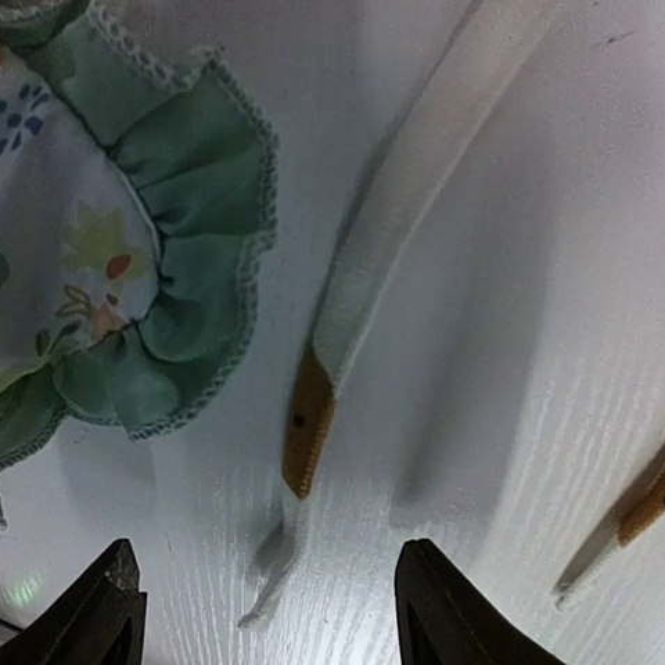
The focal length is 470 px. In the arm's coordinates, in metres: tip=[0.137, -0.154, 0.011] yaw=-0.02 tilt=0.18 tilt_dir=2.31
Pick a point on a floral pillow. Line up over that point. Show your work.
Floral pillow: at (2, 243)
Going straight down, the gripper lands at: (283, 521)
Error right in the image ≈ -0.031 m
Error up in the image ≈ 0.073 m
Image right, in the arm's axes = (cos(yaw), sin(yaw)) = (cos(-0.02), sin(-0.02)) = (1.000, -0.020)
Image up, in the arm's axes = (-sin(yaw), cos(yaw)) = (0.020, 1.000)
Move = error right × image right + error up × image up = -0.031 × (1.000, -0.020) + 0.073 × (0.020, 1.000) = (-0.030, 0.074) m
Target = tip + move = (0.137, -0.154) + (-0.030, 0.074) = (0.107, -0.080) m
Length of the move = √((-0.030)² + 0.074²) = 0.080 m
Already lined up (within 0.02 m)? 0.080 ≥ 0.02, so no
